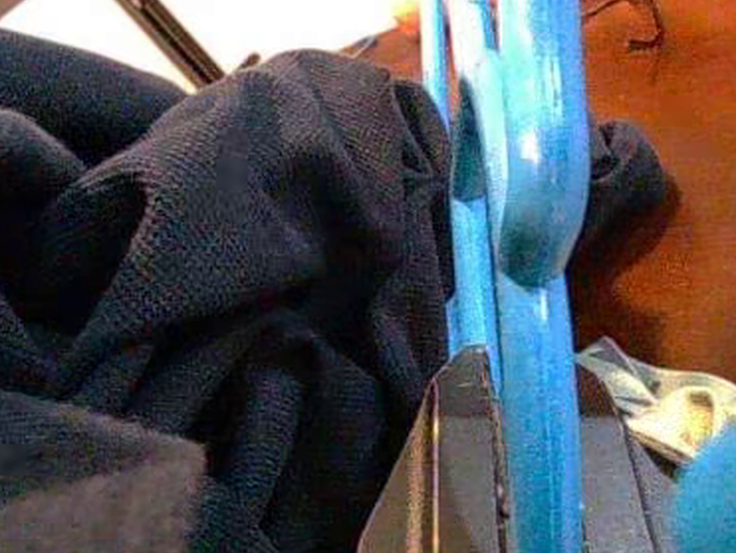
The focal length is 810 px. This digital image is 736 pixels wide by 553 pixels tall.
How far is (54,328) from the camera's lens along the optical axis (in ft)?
0.37

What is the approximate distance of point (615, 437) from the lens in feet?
0.27

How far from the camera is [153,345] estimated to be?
0.353 ft

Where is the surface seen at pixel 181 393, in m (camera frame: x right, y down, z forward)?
(-0.024, 0.015, 0.110)

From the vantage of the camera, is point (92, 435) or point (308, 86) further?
point (308, 86)

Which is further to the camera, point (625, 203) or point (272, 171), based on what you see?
point (625, 203)

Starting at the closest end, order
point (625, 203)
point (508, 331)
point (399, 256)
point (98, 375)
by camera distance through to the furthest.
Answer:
point (508, 331) → point (98, 375) → point (399, 256) → point (625, 203)

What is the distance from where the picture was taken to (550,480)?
64 mm

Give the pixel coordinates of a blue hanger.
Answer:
[516, 371]

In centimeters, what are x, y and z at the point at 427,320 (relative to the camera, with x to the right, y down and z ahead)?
(1.1, 0.8, 15.3)

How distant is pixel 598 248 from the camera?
34.7 centimetres

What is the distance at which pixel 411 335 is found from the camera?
151mm

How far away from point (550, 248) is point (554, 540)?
0.077 ft

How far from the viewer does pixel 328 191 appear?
0.14 meters

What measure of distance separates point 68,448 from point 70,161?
0.05m

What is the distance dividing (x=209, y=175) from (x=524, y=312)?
60mm

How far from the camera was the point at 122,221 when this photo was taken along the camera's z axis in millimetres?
109
